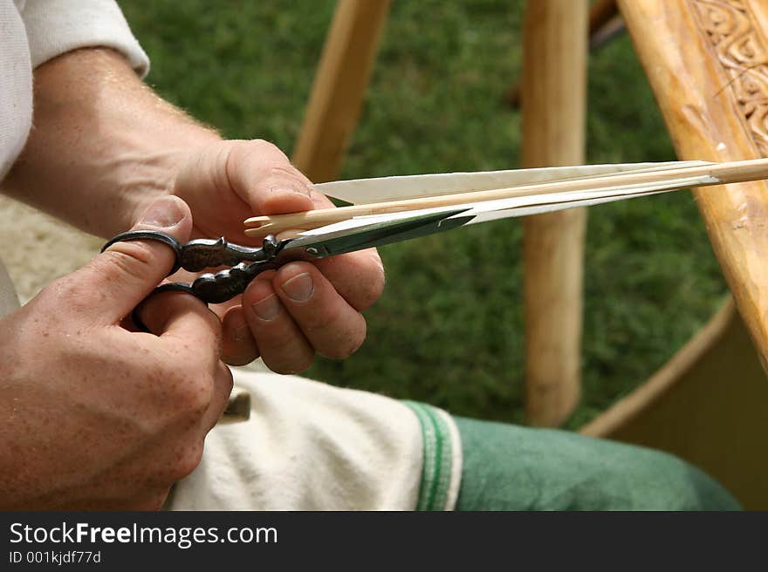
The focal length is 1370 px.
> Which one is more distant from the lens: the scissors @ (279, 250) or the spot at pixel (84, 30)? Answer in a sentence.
Comparing the spot at pixel (84, 30) and the scissors @ (279, 250), the more distant object is the spot at pixel (84, 30).
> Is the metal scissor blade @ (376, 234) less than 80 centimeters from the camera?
Yes
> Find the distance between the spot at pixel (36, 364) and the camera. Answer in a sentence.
Measured from the camera, the spot at pixel (36, 364) is 58.6 centimeters away.
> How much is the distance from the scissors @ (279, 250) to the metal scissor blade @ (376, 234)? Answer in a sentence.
The scissors @ (279, 250) and the metal scissor blade @ (376, 234) sit about 4.6 centimeters from each other.
